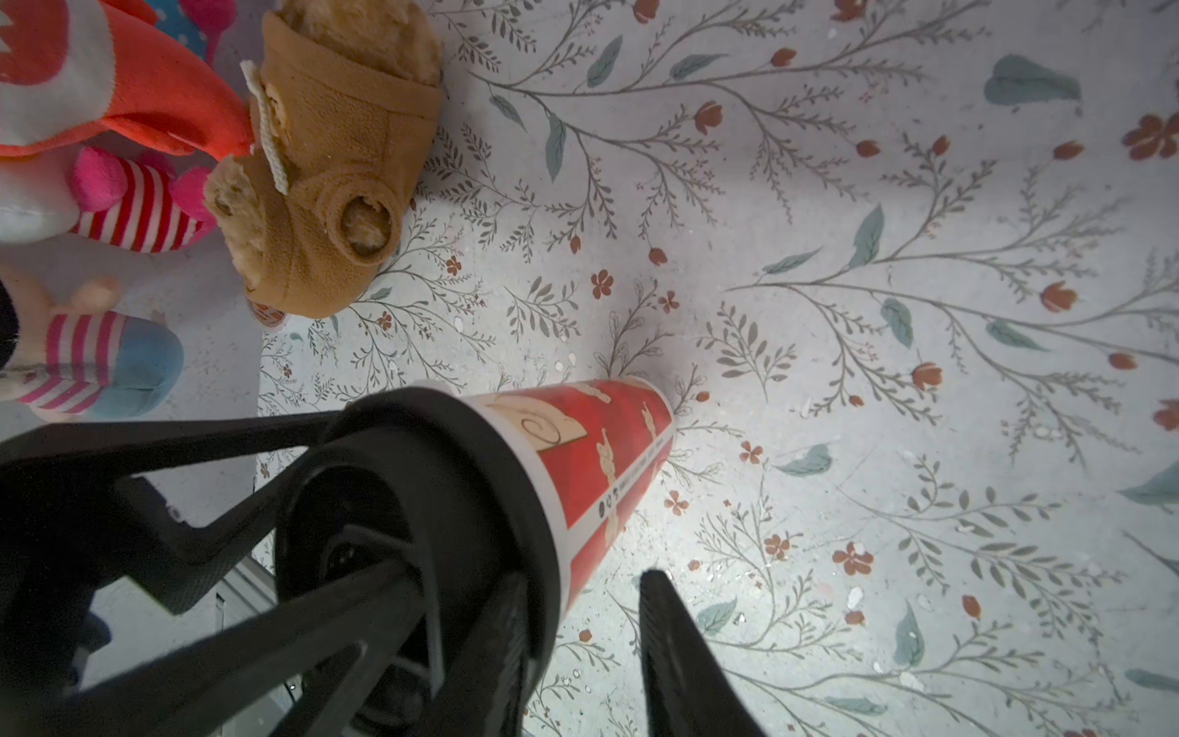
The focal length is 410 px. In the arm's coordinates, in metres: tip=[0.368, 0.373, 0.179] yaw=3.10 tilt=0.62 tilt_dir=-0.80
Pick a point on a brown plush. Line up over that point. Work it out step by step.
Brown plush: pixel (354, 54)
Where the gripper would land: (717, 441)
Error right in the picture ~ -0.202 m
Error up in the picture ~ 0.214 m
Picture right, in the arm's axes = (cos(yaw), sin(yaw)) = (cos(3.10), sin(3.10)) = (-0.999, 0.042)
Picture up, in the arm's axes = (-sin(yaw), cos(yaw)) = (-0.042, -0.999)
Move = error right * picture right + error up * picture up = -0.202 * (-0.999, 0.042) + 0.214 * (-0.042, -0.999) = (0.193, -0.222) m
Goal = tip + move = (0.368, 0.373) + (0.193, -0.222) = (0.561, 0.151) m
Distance to move = sqrt(0.193**2 + (-0.222)**2) = 0.294 m
Already lined up (within 0.02 m)? 0.294 >= 0.02, so no
